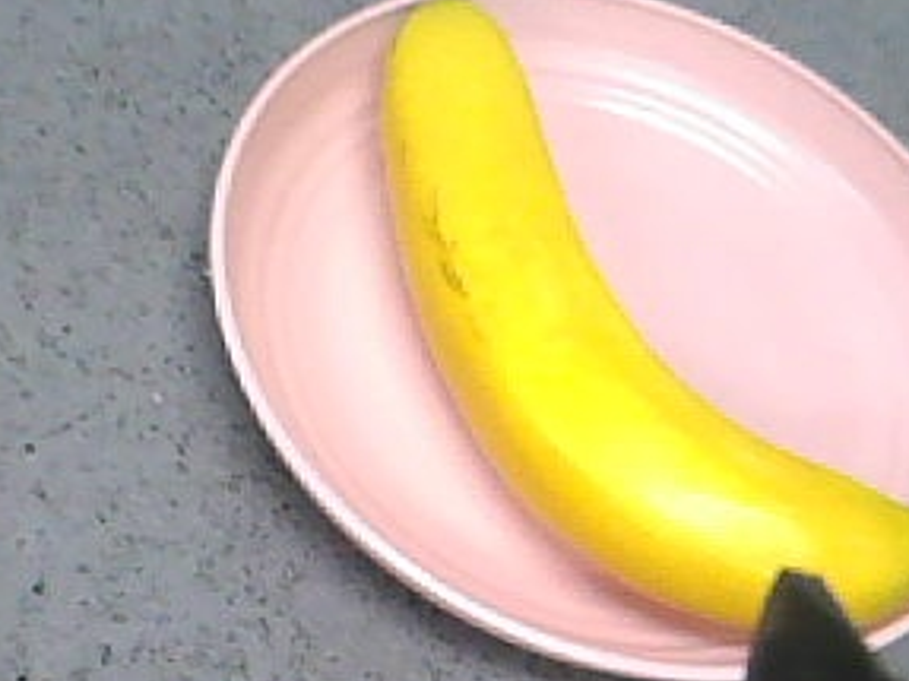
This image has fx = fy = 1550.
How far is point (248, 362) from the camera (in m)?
0.321
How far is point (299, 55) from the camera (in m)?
0.372
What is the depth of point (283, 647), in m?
0.318
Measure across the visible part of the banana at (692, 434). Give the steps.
Real span ≈ 15.2 cm
Endpoints: (384, 142), (885, 617)
Span in pixels = √((885 - 384)² + (617 - 142)²) = 690 px
